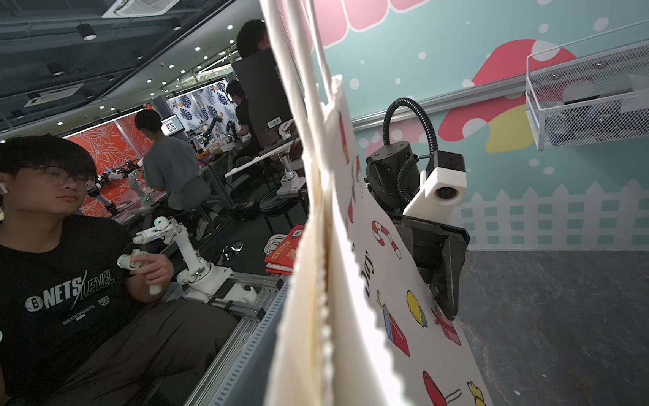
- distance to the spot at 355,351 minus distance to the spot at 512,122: -523 millimetres
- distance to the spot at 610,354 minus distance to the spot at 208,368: -287 millimetres
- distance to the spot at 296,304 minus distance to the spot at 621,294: -457 millimetres
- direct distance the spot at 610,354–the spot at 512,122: 453 millimetres
